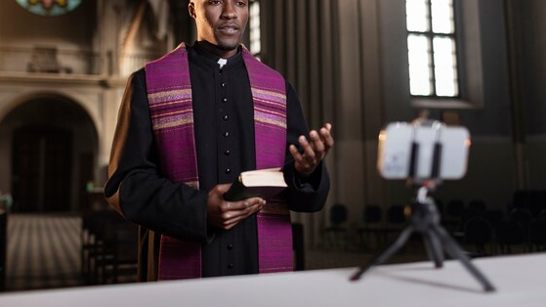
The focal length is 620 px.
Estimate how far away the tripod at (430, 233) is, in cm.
119.1
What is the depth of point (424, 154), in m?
1.139
